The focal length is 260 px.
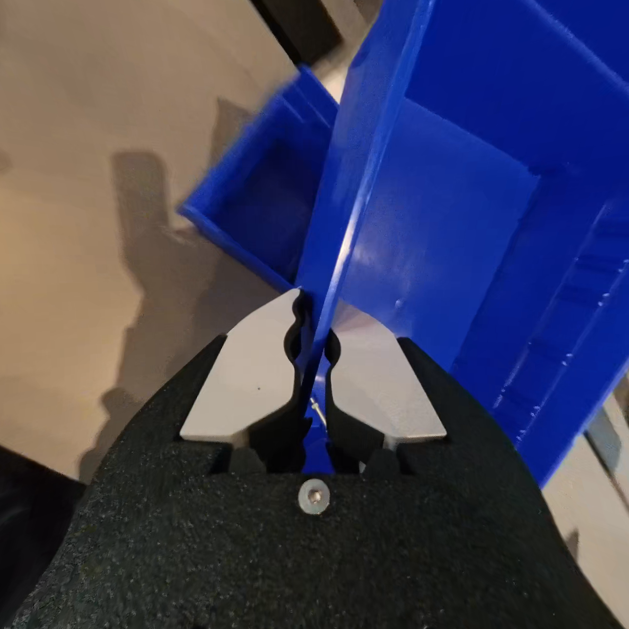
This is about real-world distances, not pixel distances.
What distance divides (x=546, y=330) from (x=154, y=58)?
0.498 m

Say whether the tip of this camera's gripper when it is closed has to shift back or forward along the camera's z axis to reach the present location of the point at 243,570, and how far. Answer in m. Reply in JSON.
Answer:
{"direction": "back", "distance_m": 0.103}

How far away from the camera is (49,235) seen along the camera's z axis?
275mm

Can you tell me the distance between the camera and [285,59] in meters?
0.384

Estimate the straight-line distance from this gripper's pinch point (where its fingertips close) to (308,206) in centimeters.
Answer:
30.7

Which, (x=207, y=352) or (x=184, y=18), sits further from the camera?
(x=184, y=18)

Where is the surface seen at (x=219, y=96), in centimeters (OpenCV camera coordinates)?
(-12.5, -28.6, 34.6)

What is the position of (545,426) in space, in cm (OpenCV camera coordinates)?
(16.9, 8.2, 19.4)

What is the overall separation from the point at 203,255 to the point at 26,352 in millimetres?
204

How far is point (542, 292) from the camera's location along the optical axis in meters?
0.209

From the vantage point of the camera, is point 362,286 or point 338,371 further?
point 362,286

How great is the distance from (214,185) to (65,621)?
0.331 metres

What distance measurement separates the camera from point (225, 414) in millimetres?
67

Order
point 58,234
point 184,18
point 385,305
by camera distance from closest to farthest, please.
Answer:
point 385,305 < point 58,234 < point 184,18

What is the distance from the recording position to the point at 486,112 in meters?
0.171

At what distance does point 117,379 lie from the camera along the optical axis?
304 mm

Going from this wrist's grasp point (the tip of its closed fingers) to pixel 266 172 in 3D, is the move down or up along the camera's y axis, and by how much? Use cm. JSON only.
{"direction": "up", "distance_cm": 19.3}

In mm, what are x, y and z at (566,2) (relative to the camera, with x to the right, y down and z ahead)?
(103, -128, 108)

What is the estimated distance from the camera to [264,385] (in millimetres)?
76

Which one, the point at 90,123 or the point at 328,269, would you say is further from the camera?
the point at 90,123

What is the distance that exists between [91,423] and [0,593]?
0.547ft

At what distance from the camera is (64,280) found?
0.925 feet

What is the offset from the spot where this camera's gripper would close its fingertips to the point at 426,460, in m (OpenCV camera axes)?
(0.025, 0.042, -0.085)

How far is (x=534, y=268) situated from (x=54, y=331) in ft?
1.515

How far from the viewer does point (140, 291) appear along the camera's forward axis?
31.2 centimetres

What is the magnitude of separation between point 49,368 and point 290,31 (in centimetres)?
54.2

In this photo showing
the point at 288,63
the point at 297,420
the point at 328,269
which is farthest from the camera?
the point at 288,63
